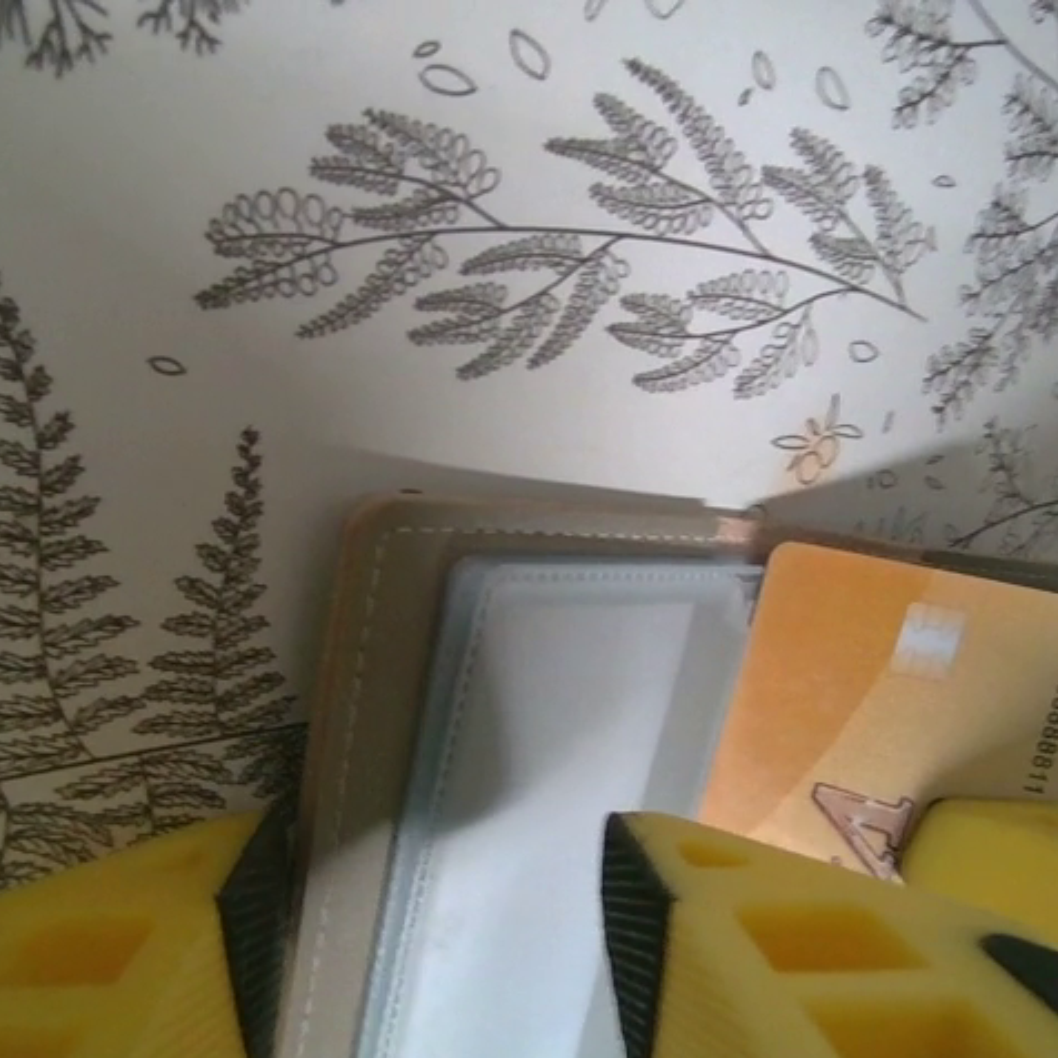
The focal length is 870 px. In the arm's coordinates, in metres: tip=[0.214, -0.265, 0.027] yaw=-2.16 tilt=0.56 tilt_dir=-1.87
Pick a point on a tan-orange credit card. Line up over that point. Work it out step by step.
Tan-orange credit card: pixel (903, 687)
Going straight down, the gripper lands at: (396, 800)
Error right in the image ≈ 0.074 m
Error up in the image ≈ 0.001 m
Image right, in the arm's axes = (cos(yaw), sin(yaw)) = (cos(-2.16), sin(-2.16)) = (-0.556, -0.831)
Image up, in the arm's axes = (-sin(yaw), cos(yaw)) = (0.831, -0.556)
Move = error right × image right + error up × image up = 0.074 × (-0.556, -0.831) + 0.001 × (0.831, -0.556) = (-0.040, -0.062) m
New position = tip + move = (0.214, -0.265) + (-0.040, -0.062) = (0.174, -0.327) m
Distance to move = √((-0.040)² + (-0.062)²) = 0.074 m
Already lined up (within 0.02 m)? 0.074 ≥ 0.02, so no
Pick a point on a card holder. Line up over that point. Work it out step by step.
Card holder: pixel (583, 672)
Going straight down, the gripper lands at: (396, 800)
Error right in the image ≈ 0.027 m
Error up in the image ≈ 0.010 m
Image right, in the arm's axes = (cos(yaw), sin(yaw)) = (cos(-2.16), sin(-2.16)) = (-0.556, -0.831)
Image up, in the arm's axes = (-sin(yaw), cos(yaw)) = (0.831, -0.556)
Move = error right × image right + error up × image up = 0.027 × (-0.556, -0.831) + 0.010 × (0.831, -0.556) = (-0.007, -0.028) m
New position = tip + move = (0.214, -0.265) + (-0.007, -0.028) = (0.207, -0.293) m
Distance to move = √((-0.007)² + (-0.028)²) = 0.029 m
Already lined up (within 0.02 m)? 0.029 ≥ 0.02, so no
